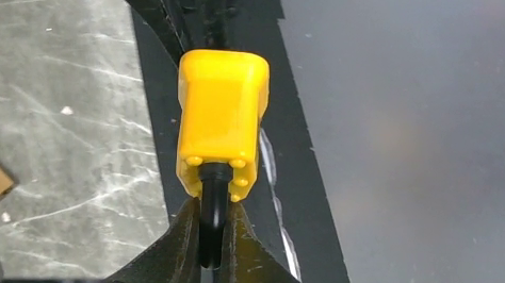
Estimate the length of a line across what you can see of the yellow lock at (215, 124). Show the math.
Physical size ≈ 2.2 cm
Edges: (181, 123), (258, 127)
Size in the image = sqrt((258 - 181)^2 + (127 - 123)^2) = 77 px
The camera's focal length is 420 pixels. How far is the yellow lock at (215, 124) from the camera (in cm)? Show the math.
Depth = focal length * physical size / size in the image = 420 * 2.2 / 77 = 12.0 cm
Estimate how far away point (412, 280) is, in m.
0.417
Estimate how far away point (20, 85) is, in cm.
37.7
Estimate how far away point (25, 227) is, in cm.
35.2
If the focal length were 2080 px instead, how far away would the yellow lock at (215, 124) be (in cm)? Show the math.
Depth = focal length * physical size / size in the image = 2080 * 2.2 / 77 = 59.4 cm
